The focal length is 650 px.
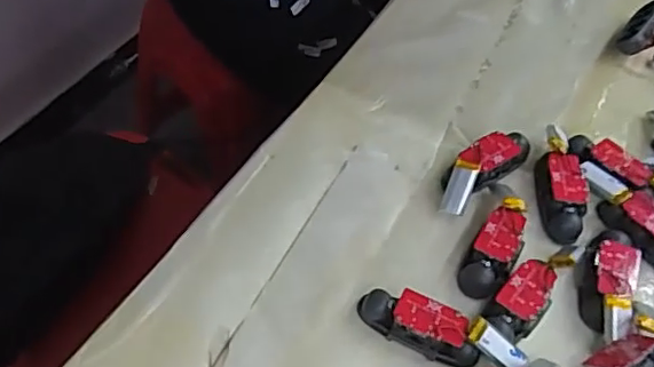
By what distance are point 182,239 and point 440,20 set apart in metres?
0.27

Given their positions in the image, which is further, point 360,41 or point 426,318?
point 360,41

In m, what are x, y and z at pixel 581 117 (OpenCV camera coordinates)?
(0.173, -0.045, 0.464)

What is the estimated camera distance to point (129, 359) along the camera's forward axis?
12.29 inches

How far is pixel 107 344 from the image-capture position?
1.042 ft

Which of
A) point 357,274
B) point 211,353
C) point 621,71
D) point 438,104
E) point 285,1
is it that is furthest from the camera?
point 285,1

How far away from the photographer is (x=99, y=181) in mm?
725

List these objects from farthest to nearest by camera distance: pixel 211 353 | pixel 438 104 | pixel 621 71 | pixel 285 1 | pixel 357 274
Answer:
pixel 285 1, pixel 621 71, pixel 438 104, pixel 357 274, pixel 211 353

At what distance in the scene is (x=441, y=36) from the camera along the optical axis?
0.49 m

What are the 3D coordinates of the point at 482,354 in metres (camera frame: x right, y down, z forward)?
(0.078, 0.087, 0.335)

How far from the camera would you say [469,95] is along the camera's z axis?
466mm

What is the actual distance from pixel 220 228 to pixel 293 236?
0.04 m

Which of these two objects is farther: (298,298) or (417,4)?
(417,4)

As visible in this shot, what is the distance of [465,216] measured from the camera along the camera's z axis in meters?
0.39

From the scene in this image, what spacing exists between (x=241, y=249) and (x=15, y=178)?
456 mm

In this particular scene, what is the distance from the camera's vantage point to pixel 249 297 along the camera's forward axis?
346 mm

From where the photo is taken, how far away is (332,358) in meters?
0.33

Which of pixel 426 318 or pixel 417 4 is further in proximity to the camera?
pixel 417 4

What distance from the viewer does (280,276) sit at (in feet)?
1.17

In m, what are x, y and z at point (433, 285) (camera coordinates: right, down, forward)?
(0.059, 0.057, 0.367)

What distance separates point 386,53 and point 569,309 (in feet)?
0.72

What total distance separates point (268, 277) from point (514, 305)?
13.0 centimetres

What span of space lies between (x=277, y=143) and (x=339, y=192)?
0.05 m
